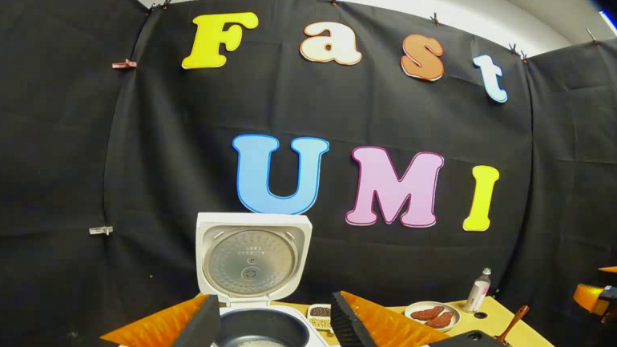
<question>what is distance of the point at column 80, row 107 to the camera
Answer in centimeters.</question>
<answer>59.3 centimeters.</answer>
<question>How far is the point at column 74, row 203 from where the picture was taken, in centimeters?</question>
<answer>58.5 centimeters.</answer>
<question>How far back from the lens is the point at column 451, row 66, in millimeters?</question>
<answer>885 millimeters.</answer>
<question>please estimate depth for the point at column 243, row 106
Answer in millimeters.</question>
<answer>872 millimeters.</answer>
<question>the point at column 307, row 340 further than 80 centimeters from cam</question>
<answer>No.</answer>
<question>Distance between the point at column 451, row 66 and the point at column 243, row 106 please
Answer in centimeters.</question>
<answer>89.0 centimeters.</answer>
